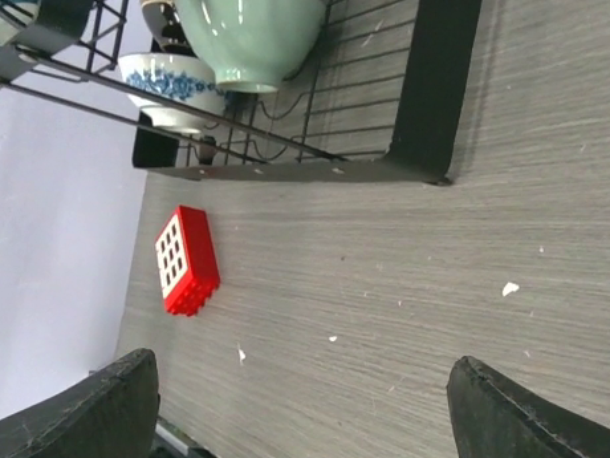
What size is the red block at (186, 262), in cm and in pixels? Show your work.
Real size ≈ 11.1 cm
Edge pixels: (178, 208), (195, 312)
Size in the image = √((195 - 178)² + (312 - 208)²) = 105 px
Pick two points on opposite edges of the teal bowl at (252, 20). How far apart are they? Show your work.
Real size ≈ 10.1 cm
Edge pixels: (186, 36), (317, 36)
Size in the image = 317 - 186 = 131 px
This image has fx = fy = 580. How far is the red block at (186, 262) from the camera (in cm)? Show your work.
Distance = focal length · real size / size in the image = 580 · 11.1 / 105 = 61.3 cm
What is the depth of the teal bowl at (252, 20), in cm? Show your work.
Distance = focal length · real size / size in the image = 580 · 10.1 / 131 = 44.7 cm
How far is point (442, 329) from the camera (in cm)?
35.0
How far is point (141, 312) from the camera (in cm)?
73.1
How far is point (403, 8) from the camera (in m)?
0.41
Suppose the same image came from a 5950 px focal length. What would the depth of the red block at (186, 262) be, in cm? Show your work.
Distance = focal length · real size / size in the image = 5950 · 11.1 / 105 = 629.0 cm
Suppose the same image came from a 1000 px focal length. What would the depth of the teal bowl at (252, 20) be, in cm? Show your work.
Distance = focal length · real size / size in the image = 1000 · 10.1 / 131 = 77.1 cm
